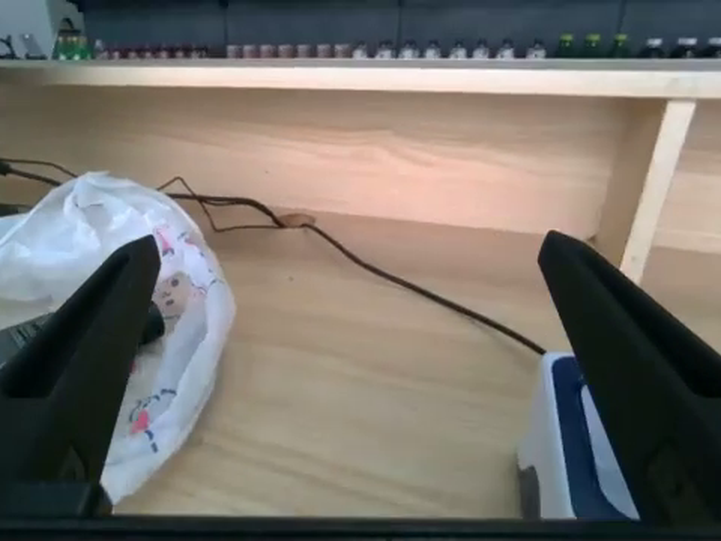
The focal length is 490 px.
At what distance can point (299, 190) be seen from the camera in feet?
1.929

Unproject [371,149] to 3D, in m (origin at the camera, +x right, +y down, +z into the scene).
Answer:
(0.011, -0.135, 0.547)

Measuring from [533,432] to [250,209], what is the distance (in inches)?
17.29

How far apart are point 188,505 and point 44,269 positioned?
0.226 meters

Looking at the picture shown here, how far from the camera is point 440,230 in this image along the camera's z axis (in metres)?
0.537

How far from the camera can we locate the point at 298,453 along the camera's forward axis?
267mm

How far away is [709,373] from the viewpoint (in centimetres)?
8.5

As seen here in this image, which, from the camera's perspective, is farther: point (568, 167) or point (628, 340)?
point (568, 167)

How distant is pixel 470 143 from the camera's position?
1.702ft

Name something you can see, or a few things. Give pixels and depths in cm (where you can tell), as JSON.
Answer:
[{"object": "box", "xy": [576, 436], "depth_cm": 20.4}, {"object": "bag", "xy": [63, 286]}]

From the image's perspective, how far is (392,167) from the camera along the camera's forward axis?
55.0cm

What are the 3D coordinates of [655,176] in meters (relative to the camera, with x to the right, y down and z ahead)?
(0.211, -0.068, 0.369)

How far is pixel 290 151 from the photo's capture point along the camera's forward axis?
1.865 ft

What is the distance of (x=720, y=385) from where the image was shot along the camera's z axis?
0.271 ft

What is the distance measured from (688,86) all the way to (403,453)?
30.0 centimetres

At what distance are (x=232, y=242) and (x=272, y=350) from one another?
20.5 centimetres

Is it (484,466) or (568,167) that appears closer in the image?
(484,466)

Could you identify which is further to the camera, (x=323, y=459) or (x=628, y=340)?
(x=323, y=459)
